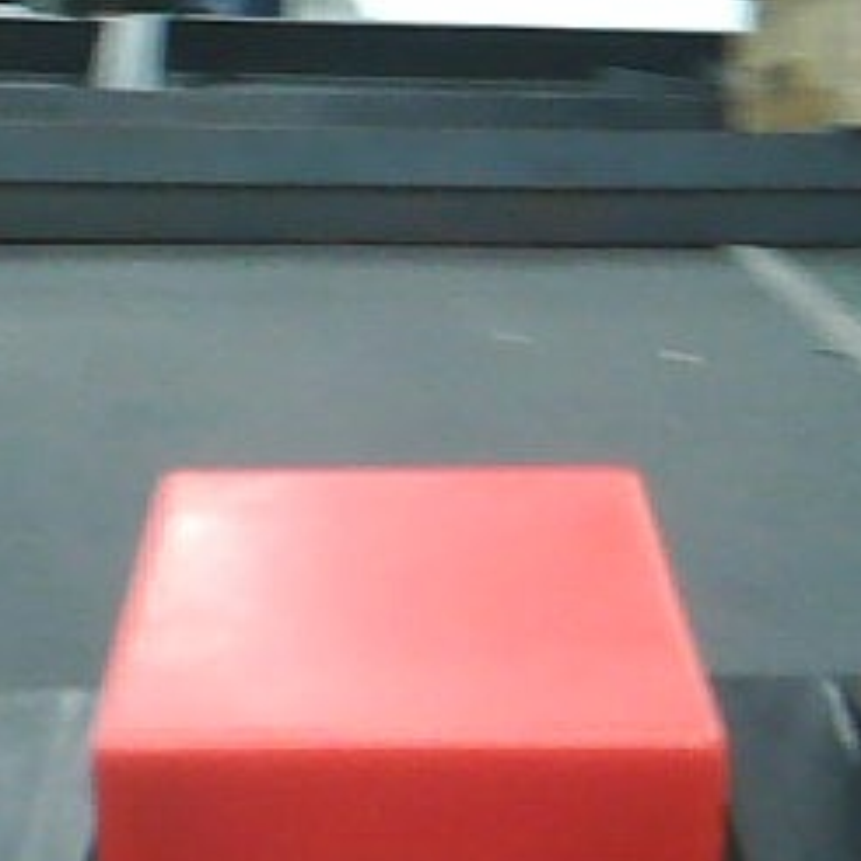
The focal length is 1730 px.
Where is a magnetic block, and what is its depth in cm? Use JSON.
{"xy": [411, 743], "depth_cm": 9.1}
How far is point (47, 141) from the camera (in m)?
1.110
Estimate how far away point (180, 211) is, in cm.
113.0
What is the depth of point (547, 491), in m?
0.118
